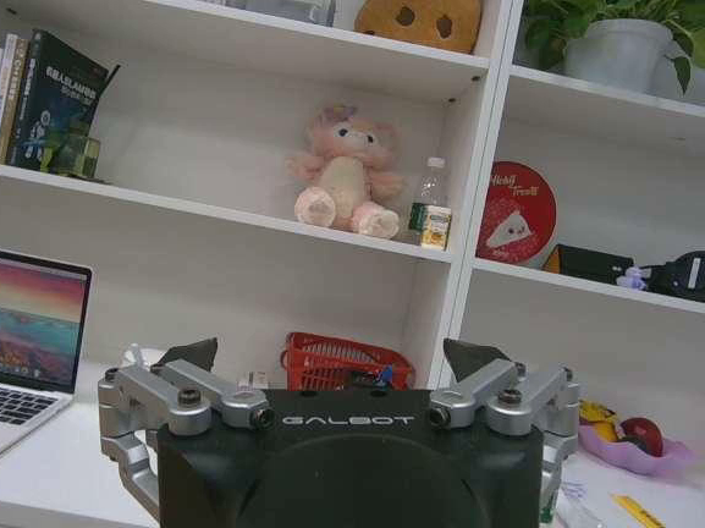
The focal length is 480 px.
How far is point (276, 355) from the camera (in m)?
1.065
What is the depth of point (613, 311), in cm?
108.8
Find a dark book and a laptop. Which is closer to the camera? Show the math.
Dark book: pixel (62, 81), depth ~ 93.1 cm
Laptop: pixel (3, 311), depth ~ 72.4 cm
Depths: 72.4 < 93.1
Closer: laptop
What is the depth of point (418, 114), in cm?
106.5
